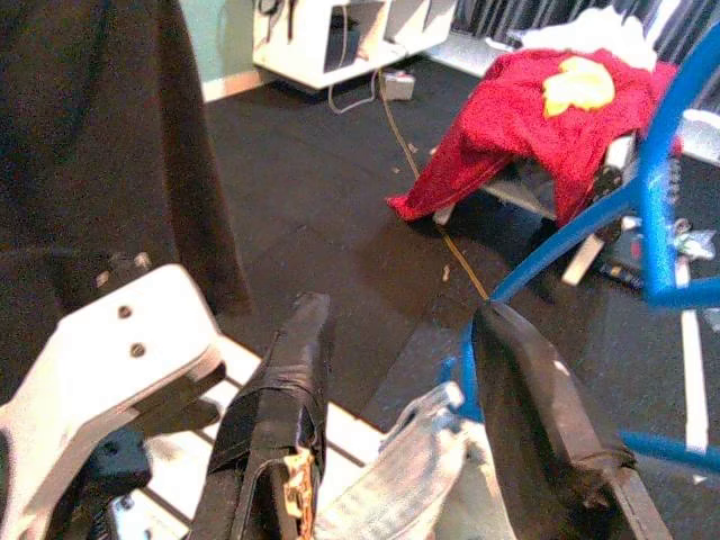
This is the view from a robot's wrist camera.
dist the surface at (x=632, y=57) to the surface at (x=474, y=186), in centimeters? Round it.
70 centimeters
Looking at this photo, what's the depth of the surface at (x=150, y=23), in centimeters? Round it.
38 centimeters
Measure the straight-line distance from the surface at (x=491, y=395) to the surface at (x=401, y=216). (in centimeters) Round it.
137 centimeters
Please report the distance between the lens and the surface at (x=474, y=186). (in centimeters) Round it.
120 centimeters
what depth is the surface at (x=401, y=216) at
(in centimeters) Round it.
144 centimeters
